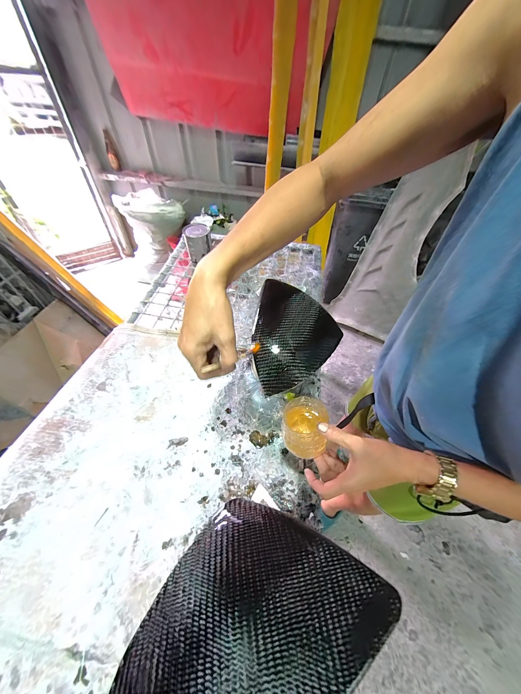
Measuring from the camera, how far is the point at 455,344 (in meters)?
0.251

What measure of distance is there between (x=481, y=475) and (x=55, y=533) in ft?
2.157

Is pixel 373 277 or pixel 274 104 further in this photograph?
pixel 373 277

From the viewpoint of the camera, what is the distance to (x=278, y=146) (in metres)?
1.316

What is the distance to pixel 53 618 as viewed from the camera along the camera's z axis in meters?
0.344

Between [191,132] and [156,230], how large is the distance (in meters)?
0.699

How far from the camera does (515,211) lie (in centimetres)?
18.6

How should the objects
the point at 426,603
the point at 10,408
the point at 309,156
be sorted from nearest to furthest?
the point at 426,603 < the point at 10,408 < the point at 309,156

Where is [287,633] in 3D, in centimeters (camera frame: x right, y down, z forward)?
(2.3, 24.1, 19.5)

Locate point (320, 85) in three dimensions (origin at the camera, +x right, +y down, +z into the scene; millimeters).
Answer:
(303, -1314, 1167)

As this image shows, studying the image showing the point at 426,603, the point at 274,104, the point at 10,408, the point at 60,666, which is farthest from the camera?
the point at 274,104

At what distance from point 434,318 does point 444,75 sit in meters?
0.214

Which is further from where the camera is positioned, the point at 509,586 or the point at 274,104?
the point at 274,104

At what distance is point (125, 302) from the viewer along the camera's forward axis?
2.121 meters

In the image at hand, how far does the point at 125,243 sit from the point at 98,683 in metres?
2.554

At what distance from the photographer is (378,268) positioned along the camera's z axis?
149.5cm

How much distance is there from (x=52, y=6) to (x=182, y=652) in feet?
8.146

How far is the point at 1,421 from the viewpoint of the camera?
0.996 meters

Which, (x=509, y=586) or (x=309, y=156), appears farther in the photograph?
(x=309, y=156)

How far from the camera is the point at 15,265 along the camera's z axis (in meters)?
1.154

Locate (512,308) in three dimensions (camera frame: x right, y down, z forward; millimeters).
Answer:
(222, -34, 205)

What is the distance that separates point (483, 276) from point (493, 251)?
0.021 meters

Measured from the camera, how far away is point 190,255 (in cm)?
90.1
